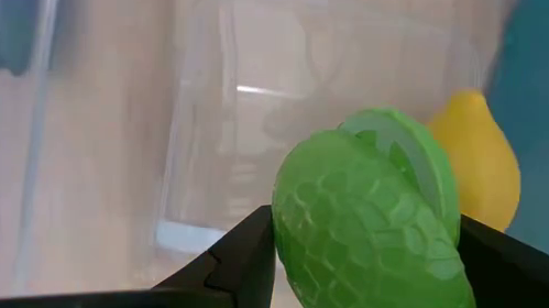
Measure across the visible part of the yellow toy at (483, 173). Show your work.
Real span ≈ 4.9 cm
Edge pixels: (453, 95), (505, 228)
Apparent span = √((505 − 453)² + (228 − 95)²) = 143 px
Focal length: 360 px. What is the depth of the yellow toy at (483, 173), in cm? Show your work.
Distance from the camera = focal length × real span ÷ apparent span = 360 × 4.9 ÷ 143 = 12.3 cm
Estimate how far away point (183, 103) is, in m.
0.15
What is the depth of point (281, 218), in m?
0.10
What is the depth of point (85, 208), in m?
0.15
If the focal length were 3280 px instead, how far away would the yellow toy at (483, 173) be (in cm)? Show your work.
Distance from the camera = focal length × real span ÷ apparent span = 3280 × 4.9 ÷ 143 = 112.4 cm
